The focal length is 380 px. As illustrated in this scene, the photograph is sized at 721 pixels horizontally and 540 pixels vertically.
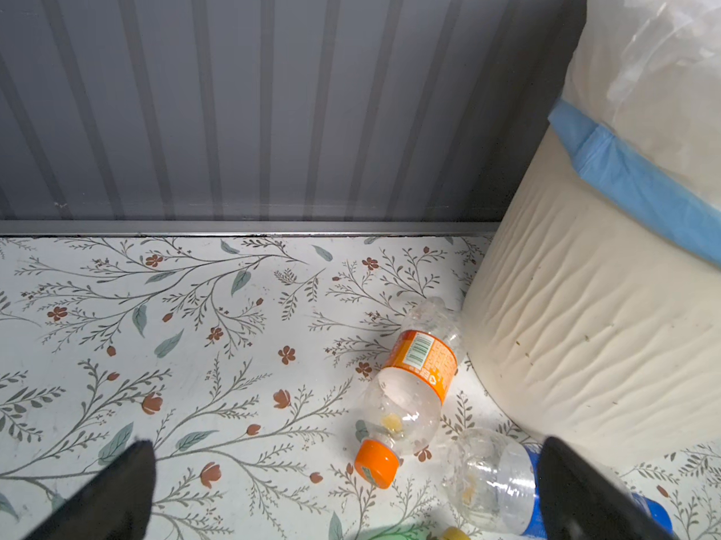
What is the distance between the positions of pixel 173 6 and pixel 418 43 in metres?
0.222

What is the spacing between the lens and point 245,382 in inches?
13.55

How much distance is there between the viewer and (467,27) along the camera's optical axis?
361 millimetres

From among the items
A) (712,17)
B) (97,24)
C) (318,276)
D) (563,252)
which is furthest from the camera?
(318,276)

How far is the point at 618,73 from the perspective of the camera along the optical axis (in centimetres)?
19.7

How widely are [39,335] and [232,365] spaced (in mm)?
169

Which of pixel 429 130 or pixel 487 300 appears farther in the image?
pixel 429 130

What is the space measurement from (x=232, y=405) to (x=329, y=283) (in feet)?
0.506

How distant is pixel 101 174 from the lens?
1.322ft

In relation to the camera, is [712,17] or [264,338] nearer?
[712,17]

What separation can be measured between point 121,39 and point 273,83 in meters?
0.133

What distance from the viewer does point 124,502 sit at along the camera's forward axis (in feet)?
0.273

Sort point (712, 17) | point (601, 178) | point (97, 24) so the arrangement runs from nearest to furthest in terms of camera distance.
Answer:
1. point (712, 17)
2. point (601, 178)
3. point (97, 24)

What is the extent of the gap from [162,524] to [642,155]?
366mm

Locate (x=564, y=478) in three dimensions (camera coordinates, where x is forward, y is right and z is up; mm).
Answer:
(88, 43, -41)

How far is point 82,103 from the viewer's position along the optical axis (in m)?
0.343

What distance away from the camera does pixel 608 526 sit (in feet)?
0.245

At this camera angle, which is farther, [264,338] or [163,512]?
[264,338]

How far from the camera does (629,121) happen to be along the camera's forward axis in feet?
0.651

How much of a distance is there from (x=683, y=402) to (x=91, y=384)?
1.413 ft

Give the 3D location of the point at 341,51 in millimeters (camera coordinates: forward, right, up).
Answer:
(354, -19, 196)

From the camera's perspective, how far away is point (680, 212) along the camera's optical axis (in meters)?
0.192

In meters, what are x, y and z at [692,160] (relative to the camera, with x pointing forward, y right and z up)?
(0.178, 0.150, 0.047)
